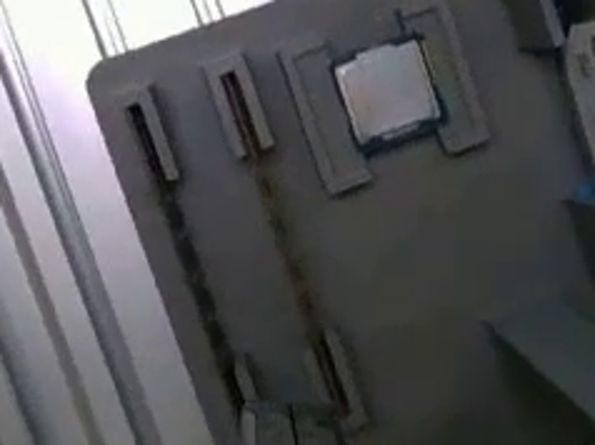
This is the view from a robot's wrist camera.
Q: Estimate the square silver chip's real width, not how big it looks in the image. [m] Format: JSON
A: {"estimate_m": 0.032}
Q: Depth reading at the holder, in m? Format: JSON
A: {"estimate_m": 0.379}
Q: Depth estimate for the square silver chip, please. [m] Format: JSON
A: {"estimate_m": 0.360}
